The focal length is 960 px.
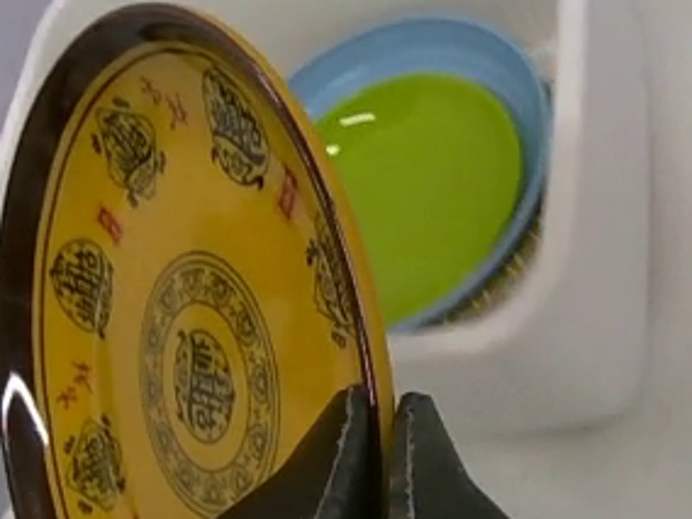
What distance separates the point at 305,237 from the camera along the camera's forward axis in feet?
0.554

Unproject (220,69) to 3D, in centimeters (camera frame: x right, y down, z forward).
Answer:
(-2.3, -3.5, 18.0)

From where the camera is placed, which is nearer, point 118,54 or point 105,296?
point 118,54

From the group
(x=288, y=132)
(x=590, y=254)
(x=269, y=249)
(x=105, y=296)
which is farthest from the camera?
(x=590, y=254)

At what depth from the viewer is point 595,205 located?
0.364 m

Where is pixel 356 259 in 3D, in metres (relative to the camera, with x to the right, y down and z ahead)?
(0.002, 0.000, 0.145)

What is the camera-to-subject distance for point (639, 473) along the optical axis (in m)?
0.431

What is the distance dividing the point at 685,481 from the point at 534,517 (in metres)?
0.075

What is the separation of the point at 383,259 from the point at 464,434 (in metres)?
0.097

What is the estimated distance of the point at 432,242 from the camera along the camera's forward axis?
0.472 metres

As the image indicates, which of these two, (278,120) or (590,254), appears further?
(590,254)

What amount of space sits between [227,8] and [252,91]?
0.414m

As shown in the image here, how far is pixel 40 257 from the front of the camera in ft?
0.787

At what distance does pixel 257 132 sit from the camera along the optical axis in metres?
0.177

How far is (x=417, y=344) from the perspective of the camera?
0.328m

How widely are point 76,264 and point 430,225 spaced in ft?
0.879

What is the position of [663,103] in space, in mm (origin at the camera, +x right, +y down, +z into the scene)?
(174, -85, 515)

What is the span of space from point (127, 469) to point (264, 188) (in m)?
0.084

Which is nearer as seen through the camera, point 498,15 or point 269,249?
point 269,249

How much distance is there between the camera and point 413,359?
328 mm

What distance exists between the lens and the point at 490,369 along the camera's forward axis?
1.113 feet

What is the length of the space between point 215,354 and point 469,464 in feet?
1.035

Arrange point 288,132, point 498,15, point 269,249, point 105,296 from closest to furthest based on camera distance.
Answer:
point 288,132 → point 269,249 → point 105,296 → point 498,15
